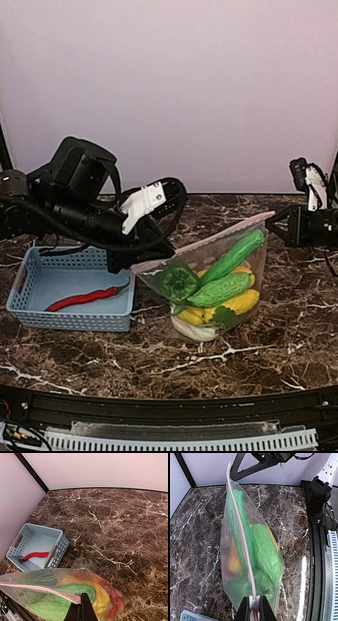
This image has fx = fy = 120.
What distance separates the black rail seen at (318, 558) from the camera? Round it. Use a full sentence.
In this image, the depth of the black rail seen at (318, 558) is roughly 15 inches.

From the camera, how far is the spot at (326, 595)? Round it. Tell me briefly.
The spot at (326, 595) sits 12 inches from the camera.

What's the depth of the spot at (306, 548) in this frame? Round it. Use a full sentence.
The spot at (306, 548) has a depth from the camera of 16 inches.

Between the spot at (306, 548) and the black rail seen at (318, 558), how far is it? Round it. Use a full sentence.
The black rail seen at (318, 558) and the spot at (306, 548) sit about 2 inches from each other.

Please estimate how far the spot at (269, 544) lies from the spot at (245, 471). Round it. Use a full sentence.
From the spot at (269, 544) to the spot at (245, 471) it is 5 inches.

